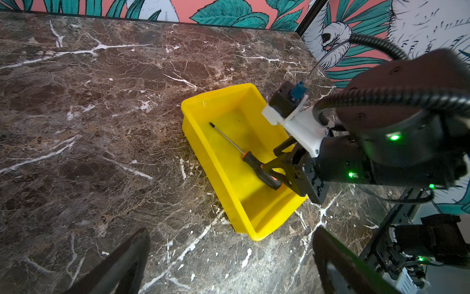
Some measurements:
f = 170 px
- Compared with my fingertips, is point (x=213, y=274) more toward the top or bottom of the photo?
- Point (x=213, y=274) is closer to the bottom edge than the fingertips.
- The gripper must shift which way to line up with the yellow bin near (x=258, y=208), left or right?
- Looks like right.
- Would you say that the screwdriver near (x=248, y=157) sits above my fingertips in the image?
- Yes.
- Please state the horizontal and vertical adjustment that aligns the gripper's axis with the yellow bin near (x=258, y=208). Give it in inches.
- In the tool frame, pointing the fingers straight at the yellow bin near (x=258, y=208) calls for a shift of 2.3 inches to the right and 6.5 inches down.
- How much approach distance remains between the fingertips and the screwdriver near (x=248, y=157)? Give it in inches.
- I'd say 9.1 inches.
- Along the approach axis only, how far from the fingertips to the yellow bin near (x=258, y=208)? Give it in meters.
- Close to 0.173 meters.
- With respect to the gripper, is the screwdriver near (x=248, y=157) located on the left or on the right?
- Easy: right.
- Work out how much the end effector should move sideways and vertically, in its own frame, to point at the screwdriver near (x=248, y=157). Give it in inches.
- It's 1.6 inches to the right and 3.6 inches down.
